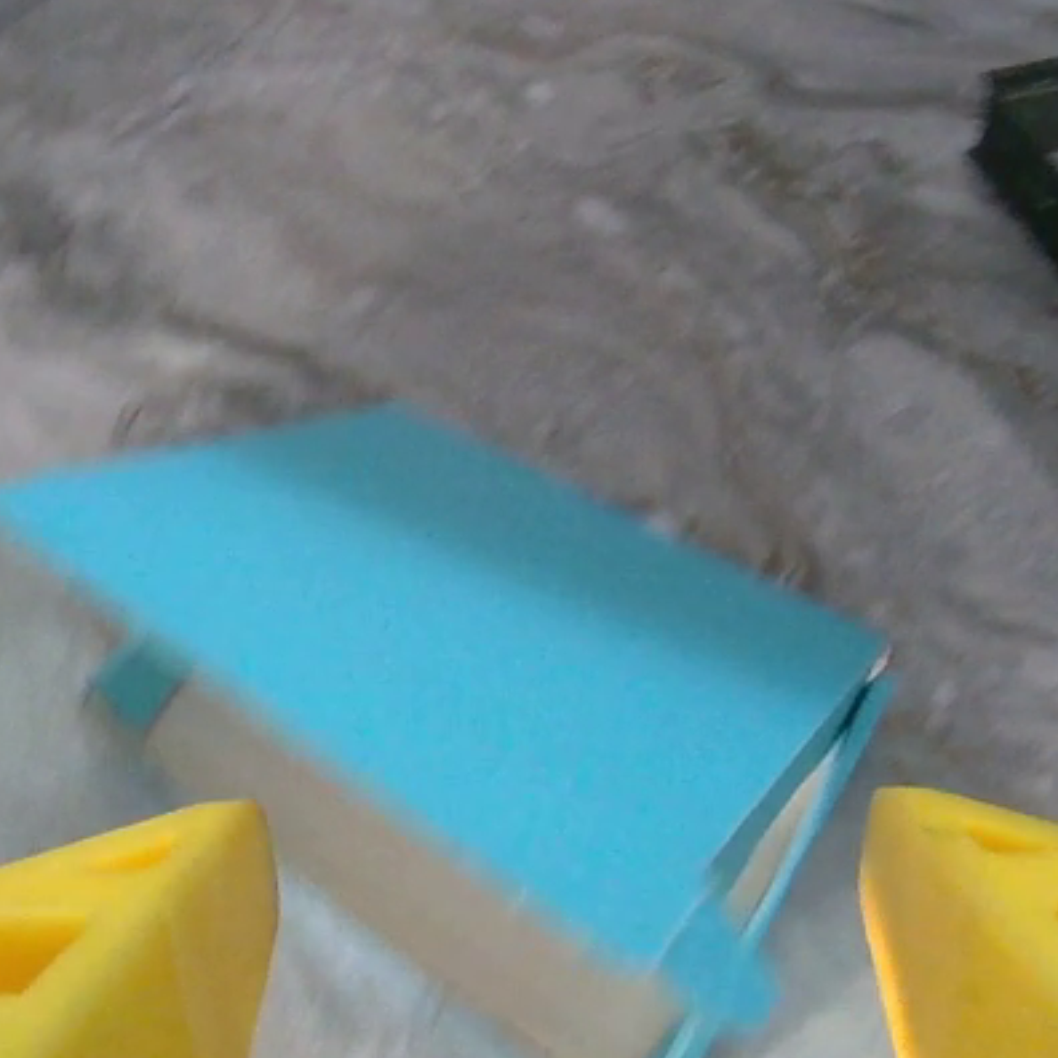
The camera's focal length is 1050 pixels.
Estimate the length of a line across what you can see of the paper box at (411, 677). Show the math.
Physical size ~ 14.4 cm
Edges: (312, 884), (516, 460)
Apparent size = sqrt((516 - 312)**2 + (884 - 460)**2) = 471 px
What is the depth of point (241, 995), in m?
0.086
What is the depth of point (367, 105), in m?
0.556
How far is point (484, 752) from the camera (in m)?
0.215
